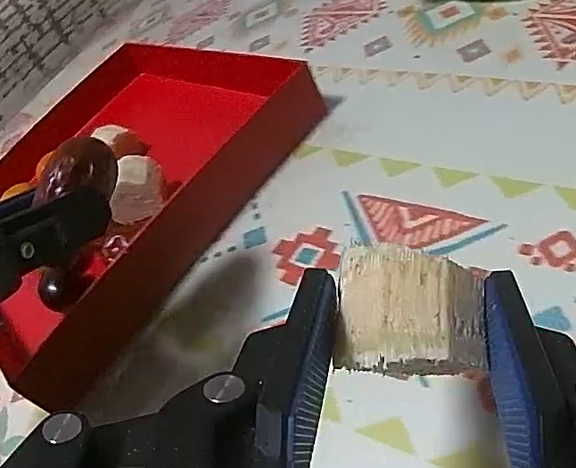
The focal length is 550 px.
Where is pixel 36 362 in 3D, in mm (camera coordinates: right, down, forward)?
(-118, 62, 231)

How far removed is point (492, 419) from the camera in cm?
16.9

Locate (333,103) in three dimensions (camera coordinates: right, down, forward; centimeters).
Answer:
(2.6, -7.8, 32.2)

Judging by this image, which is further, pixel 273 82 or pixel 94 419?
pixel 273 82

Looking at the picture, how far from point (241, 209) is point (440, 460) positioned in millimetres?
171

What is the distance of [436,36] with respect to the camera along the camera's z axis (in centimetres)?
32.6

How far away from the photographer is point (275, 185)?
295 millimetres

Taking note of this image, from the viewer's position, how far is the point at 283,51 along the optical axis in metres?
0.39

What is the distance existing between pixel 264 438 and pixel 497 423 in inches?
4.69

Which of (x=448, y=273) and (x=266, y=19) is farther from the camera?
(x=266, y=19)

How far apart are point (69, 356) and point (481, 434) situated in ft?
0.60

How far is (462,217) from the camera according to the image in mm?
229

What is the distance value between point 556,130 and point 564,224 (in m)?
0.06

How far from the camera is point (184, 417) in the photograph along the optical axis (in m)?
0.08

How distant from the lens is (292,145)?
0.31 meters

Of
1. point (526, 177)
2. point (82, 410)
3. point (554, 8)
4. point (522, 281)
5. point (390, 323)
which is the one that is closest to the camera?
point (390, 323)

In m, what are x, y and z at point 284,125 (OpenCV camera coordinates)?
(-0.002, -0.059, 0.298)

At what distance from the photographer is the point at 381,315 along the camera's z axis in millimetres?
107

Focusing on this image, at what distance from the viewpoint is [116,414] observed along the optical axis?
0.24 m

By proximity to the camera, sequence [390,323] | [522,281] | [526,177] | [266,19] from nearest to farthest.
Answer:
[390,323], [522,281], [526,177], [266,19]

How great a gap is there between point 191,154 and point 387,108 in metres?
0.13

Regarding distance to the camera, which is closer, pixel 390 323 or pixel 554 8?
pixel 390 323

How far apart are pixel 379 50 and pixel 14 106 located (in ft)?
2.08
